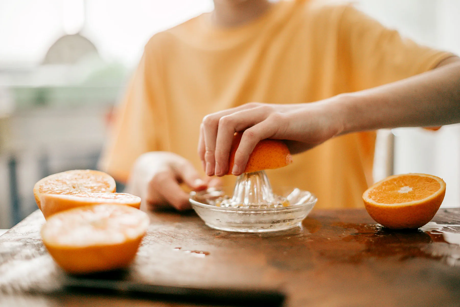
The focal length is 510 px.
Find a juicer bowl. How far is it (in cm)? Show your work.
Pixel: (252, 214)
Opposite edges: (195, 210), (309, 211)
Apparent size = sqrt((309 - 195)^2 + (211 - 210)^2) = 114 px
Physical size: about 11.4 cm
Depth = focal length * physical size / apparent size = 510 * 11.4 / 114 = 51.0 cm
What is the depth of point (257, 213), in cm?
49.5
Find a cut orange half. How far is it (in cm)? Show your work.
Pixel: (95, 237)
Opposite edges: (44, 244), (147, 229)
Apparent size = sqrt((147 - 44)^2 + (244 - 229)^2) = 104 px
Physical size: about 8.2 cm
Depth = focal length * physical size / apparent size = 510 * 8.2 / 104 = 40.2 cm
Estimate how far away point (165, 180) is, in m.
0.63
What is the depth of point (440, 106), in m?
0.62
